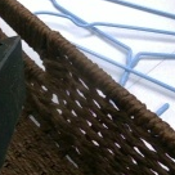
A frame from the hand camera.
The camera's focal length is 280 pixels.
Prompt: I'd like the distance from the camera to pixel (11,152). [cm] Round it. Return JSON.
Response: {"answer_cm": 25}

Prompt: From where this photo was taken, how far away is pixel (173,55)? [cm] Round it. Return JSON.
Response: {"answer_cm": 34}

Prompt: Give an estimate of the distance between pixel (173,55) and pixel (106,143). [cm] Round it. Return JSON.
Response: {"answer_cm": 20}

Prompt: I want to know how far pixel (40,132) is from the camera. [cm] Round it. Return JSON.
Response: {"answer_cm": 26}

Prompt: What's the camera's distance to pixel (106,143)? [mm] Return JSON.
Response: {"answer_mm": 190}

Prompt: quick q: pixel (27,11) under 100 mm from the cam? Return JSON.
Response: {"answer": false}

